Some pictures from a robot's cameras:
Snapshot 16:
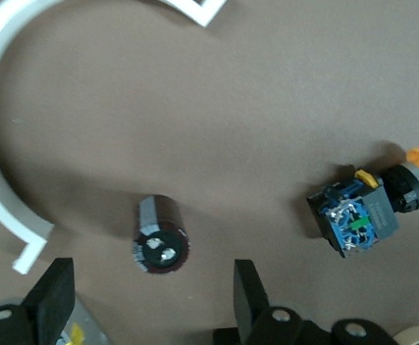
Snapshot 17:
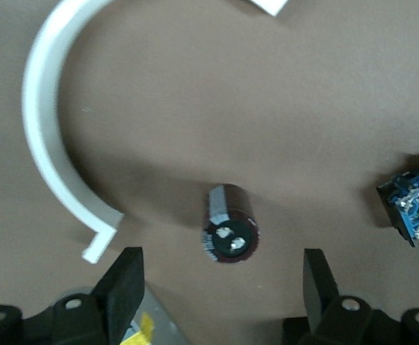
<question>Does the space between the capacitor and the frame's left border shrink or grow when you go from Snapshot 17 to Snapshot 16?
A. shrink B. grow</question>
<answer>A. shrink</answer>
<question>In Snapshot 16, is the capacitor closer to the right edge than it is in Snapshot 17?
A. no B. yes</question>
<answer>A. no</answer>
